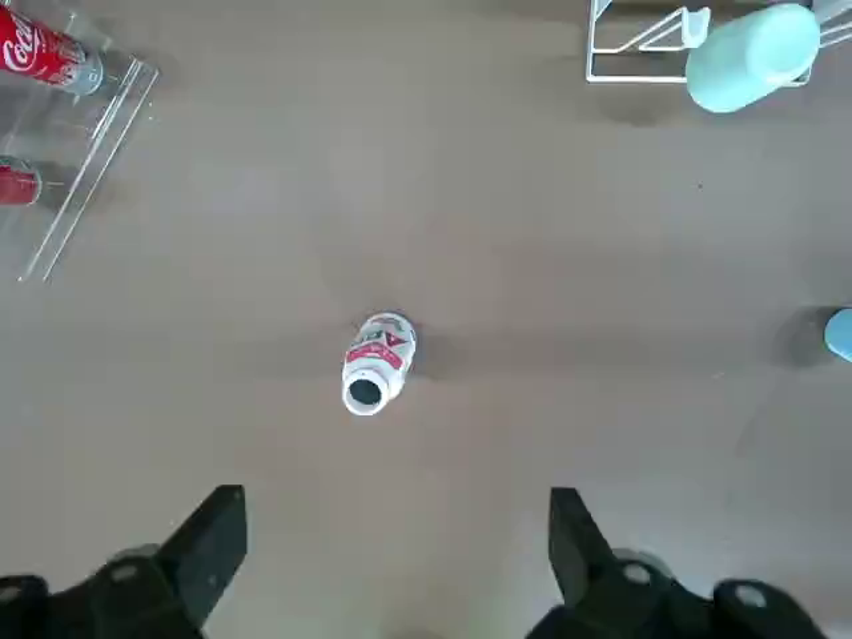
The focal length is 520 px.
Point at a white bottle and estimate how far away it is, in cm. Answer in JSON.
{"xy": [377, 362], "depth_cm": 45.8}
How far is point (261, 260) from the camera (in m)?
0.60
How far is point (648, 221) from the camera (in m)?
0.58
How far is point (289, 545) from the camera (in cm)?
68.9
